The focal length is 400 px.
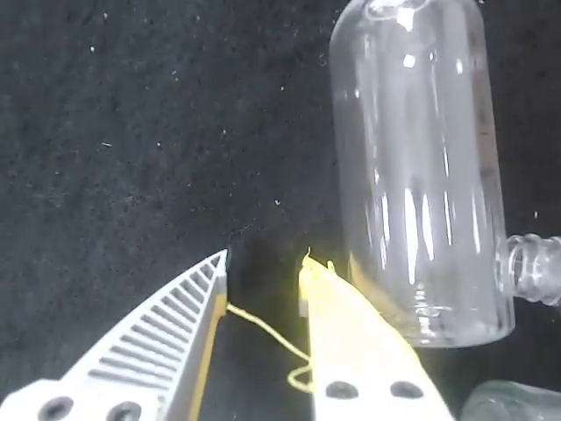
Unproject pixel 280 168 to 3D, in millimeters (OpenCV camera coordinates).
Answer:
(4, -14, 151)

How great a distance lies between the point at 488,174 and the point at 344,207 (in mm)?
50

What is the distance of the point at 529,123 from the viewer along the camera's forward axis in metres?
0.145

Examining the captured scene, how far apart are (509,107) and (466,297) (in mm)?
71

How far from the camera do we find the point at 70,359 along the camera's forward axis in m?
0.149

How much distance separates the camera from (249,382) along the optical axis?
149 mm

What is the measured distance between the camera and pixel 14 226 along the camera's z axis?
15.2cm

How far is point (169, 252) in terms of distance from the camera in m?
0.150

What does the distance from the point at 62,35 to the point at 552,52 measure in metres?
0.185

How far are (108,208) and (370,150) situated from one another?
0.327ft

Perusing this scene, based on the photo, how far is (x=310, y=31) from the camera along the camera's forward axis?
0.501 feet

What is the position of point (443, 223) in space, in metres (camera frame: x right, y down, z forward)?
(0.058, 0.006, 0.134)

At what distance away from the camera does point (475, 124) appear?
0.448ft

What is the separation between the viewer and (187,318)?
100mm

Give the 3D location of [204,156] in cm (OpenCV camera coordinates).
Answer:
(-2.5, -1.8, 15.2)

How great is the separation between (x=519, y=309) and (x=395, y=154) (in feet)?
0.234

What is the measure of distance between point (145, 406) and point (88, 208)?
0.327 ft

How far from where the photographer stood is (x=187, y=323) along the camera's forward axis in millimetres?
98
